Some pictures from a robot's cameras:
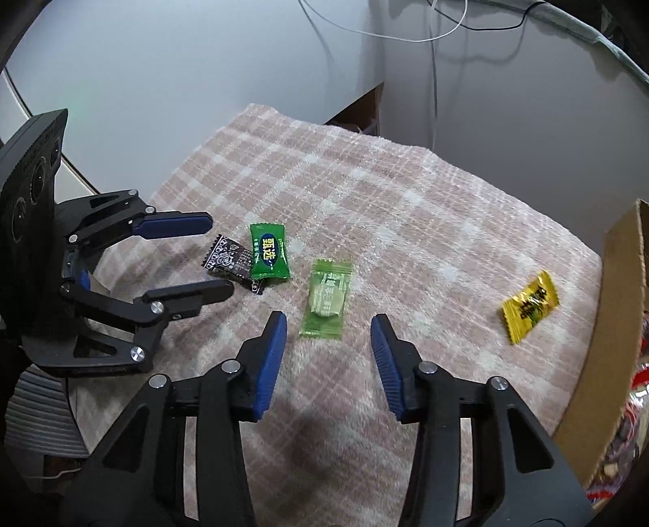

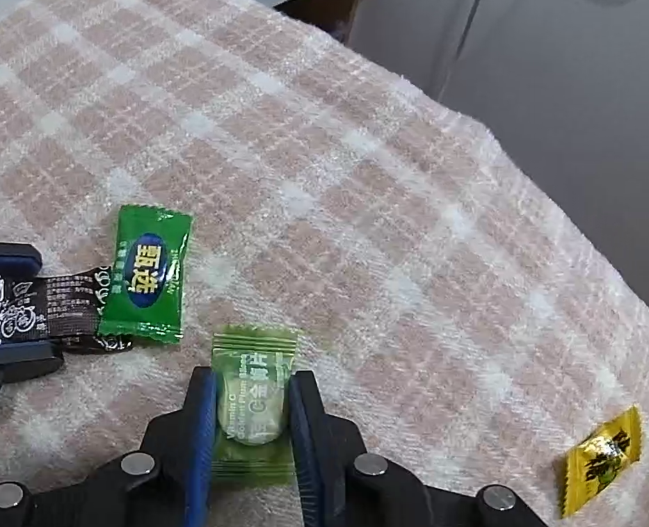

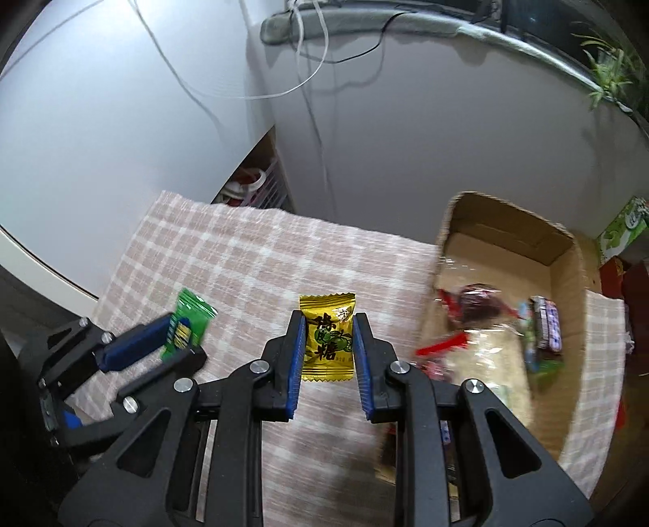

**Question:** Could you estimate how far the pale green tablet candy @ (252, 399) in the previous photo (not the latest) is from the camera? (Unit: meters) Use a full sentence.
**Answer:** The depth at the pale green tablet candy @ (252, 399) in the previous photo (not the latest) is 0.113 m.

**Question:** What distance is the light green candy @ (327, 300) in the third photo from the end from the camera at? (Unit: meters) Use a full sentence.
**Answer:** The image puts the light green candy @ (327, 300) in the third photo from the end at a depth of 0.143 m.

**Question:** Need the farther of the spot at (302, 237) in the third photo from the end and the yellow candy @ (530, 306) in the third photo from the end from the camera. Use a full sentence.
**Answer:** For the spot at (302, 237) in the third photo from the end versus the yellow candy @ (530, 306) in the third photo from the end, the deeper object is the spot at (302, 237) in the third photo from the end.

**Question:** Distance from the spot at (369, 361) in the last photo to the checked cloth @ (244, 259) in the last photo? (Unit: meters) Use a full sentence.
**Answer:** The 3D distance between the checked cloth @ (244, 259) in the last photo and the spot at (369, 361) in the last photo comes to 0.219 m.

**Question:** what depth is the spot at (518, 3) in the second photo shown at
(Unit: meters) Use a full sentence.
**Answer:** The spot at (518, 3) in the second photo shown appears at a camera distance of 0.423 m.

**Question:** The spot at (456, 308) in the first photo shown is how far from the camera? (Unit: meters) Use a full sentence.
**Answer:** By my estimate, the spot at (456, 308) in the first photo shown is 0.129 m from the camera.

